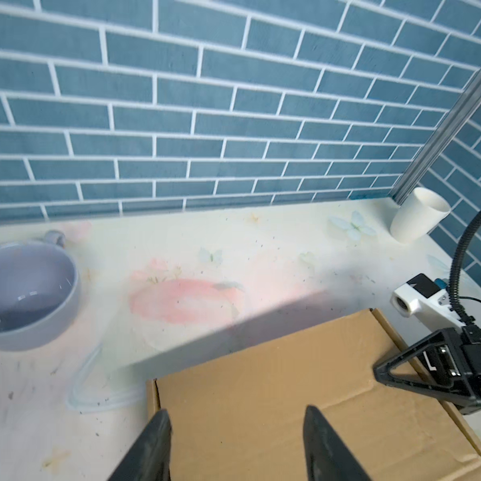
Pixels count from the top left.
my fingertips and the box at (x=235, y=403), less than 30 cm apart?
Yes

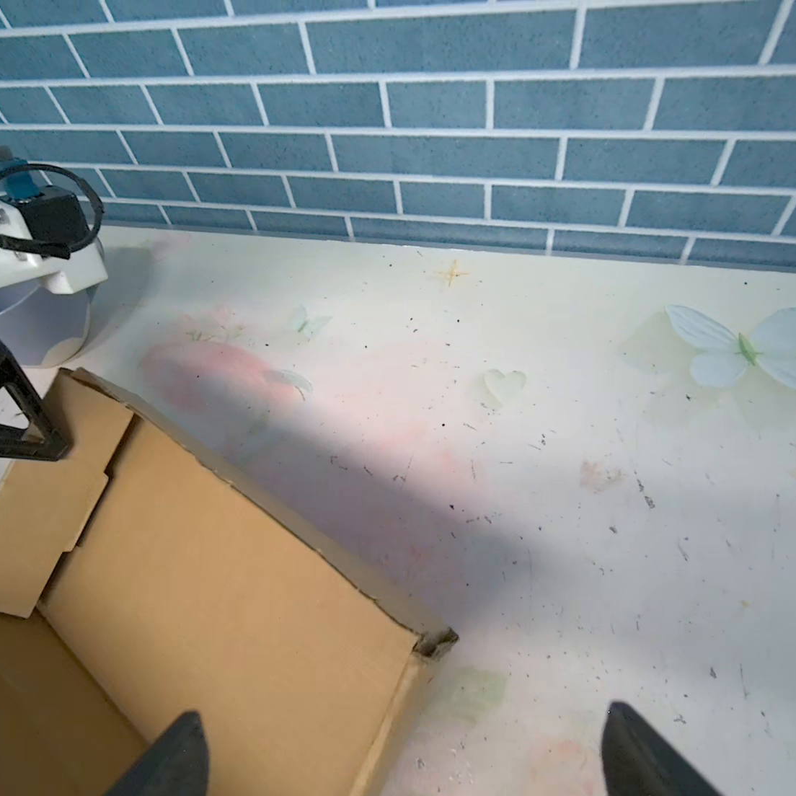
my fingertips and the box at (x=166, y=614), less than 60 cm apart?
Yes

